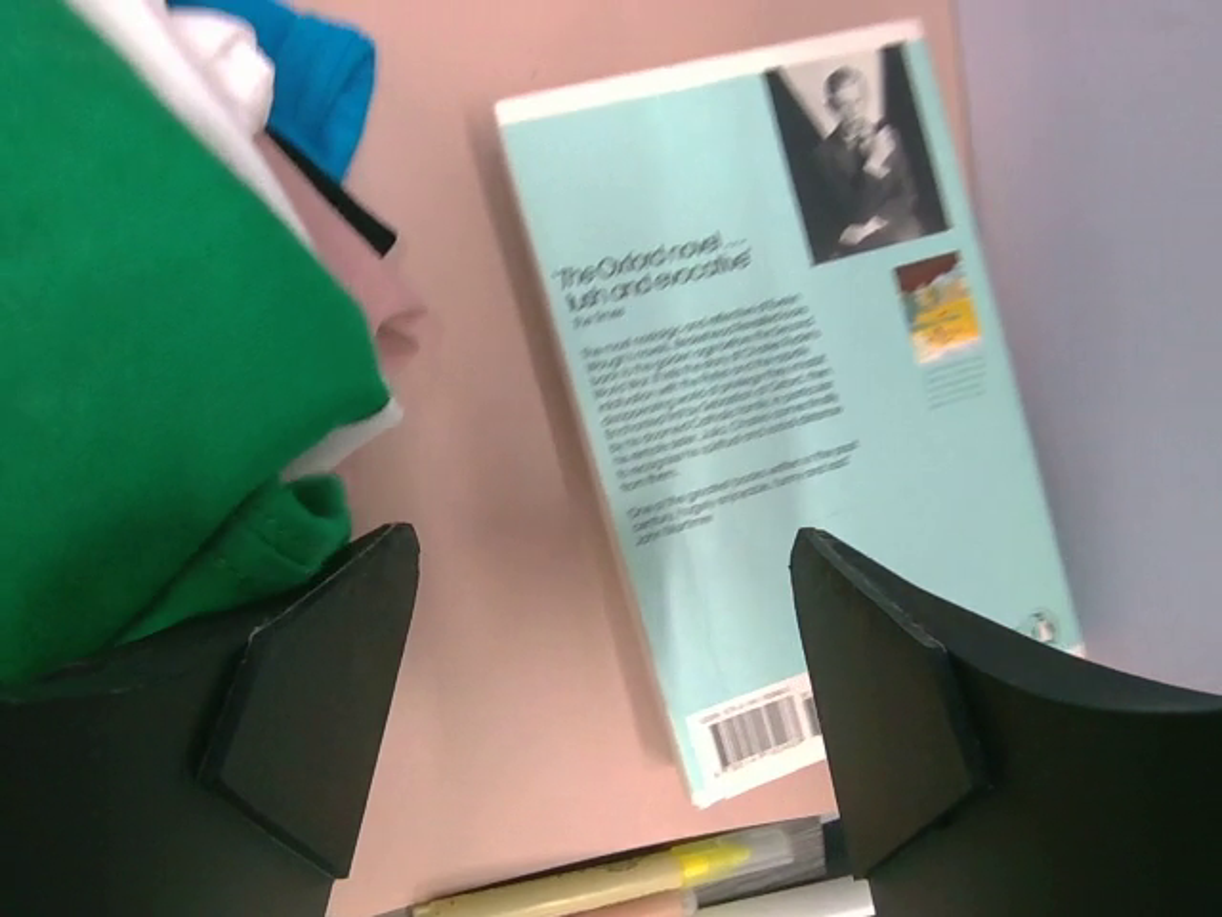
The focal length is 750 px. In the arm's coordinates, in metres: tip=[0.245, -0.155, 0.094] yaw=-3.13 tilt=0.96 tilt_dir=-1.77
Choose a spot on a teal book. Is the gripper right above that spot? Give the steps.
Teal book: pixel (753, 230)
Going straight down, the gripper lands at: (530, 530)
Gap right in the image ~ 0.054 m
Gap up in the image ~ 0.084 m
Image right, in the arm's axes = (cos(yaw), sin(yaw)) = (cos(-3.13), sin(-3.13)) = (-1.000, -0.012)
Image up, in the arm's axes = (-sin(yaw), cos(yaw)) = (0.012, -1.000)
Move = gap right * image right + gap up * image up = 0.054 * (-1.000, -0.012) + 0.084 * (0.012, -1.000) = (-0.053, -0.085) m
Goal = tip + move = (0.245, -0.155) + (-0.053, -0.085) = (0.192, -0.240) m
Distance to move = sqrt((-0.053)**2 + (-0.085)**2) = 0.100 m
Lined up (within 0.02 m)? 0.100 >= 0.02, so no
